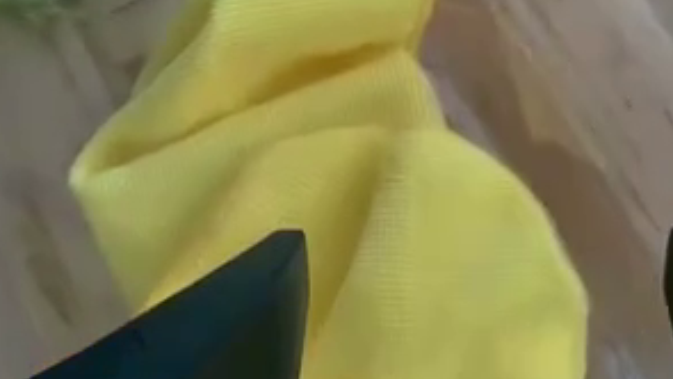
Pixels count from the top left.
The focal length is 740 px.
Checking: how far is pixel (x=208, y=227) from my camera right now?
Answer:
about 0.230 m
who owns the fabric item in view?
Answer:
Can't tell from the photo.
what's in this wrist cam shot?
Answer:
A crumpled yellow cloth lies on a brownish, wood-like surface, with dark gripper fingers poking in at the edges.
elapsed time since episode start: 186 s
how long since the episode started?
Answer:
186 s
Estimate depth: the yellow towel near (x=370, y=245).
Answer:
about 0.214 m
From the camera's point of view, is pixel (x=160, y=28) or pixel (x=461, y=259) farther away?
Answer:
pixel (x=160, y=28)
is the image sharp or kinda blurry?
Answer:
Somewhat blurry.
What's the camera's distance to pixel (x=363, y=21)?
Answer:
about 0.230 m
